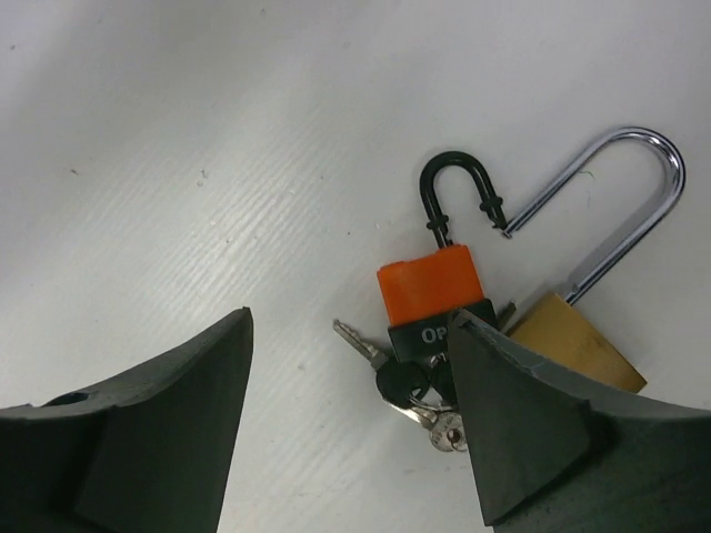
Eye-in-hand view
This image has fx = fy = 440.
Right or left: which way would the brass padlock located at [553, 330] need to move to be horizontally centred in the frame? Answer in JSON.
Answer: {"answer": "left"}
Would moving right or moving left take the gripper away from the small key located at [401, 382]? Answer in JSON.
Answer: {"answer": "left"}
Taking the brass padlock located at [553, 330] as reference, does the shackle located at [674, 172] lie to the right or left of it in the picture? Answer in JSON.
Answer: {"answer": "right"}
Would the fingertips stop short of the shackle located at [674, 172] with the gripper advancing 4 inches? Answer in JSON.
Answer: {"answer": false}
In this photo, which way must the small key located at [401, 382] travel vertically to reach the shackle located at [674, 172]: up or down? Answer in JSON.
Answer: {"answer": "up"}
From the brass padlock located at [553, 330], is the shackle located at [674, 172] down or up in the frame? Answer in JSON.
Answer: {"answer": "up"}
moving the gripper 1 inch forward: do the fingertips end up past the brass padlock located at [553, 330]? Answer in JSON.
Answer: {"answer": true}
